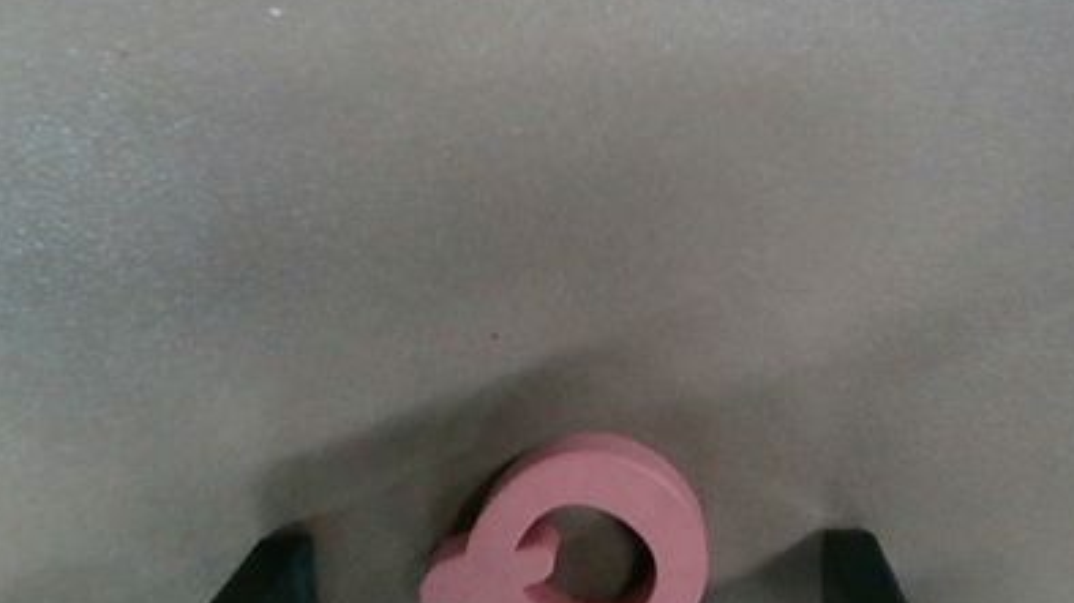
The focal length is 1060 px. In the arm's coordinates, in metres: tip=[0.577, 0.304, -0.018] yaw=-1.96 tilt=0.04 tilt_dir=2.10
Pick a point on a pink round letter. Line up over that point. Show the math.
Pink round letter: at (581, 557)
Spot straight below the gripper: (569, 568)
Error right in the picture ≈ 0.003 m
Error up in the picture ≈ 0.009 m
Picture right, in the arm's axes = (cos(yaw), sin(yaw)) = (cos(-1.96), sin(-1.96)) = (-0.379, -0.925)
Picture up, in the arm's axes = (-sin(yaw), cos(yaw)) = (0.925, -0.379)
Move = error right × picture right + error up × picture up = 0.003 × (-0.379, -0.925) + 0.009 × (0.925, -0.379) = (0.007, -0.006) m
New position = tip + move = (0.577, 0.304) + (0.007, -0.006) = (0.584, 0.298) m
Length of the move = √(0.007² + (-0.006)²) = 0.009 m
Lined up already (within 0.02 m)? 0.009 < 0.02, so yes
